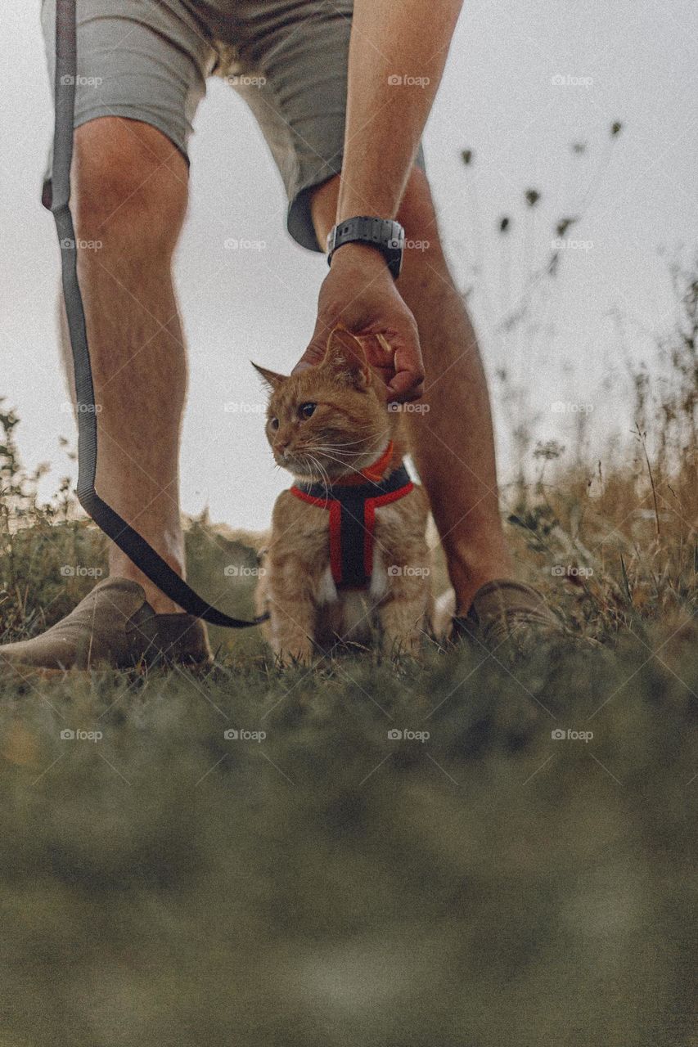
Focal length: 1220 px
**the orange tabby cat how wide
Report lengths in m.**
0.150

**depth from camera for the orange tabby cat
Report lengths in m.**
1.177

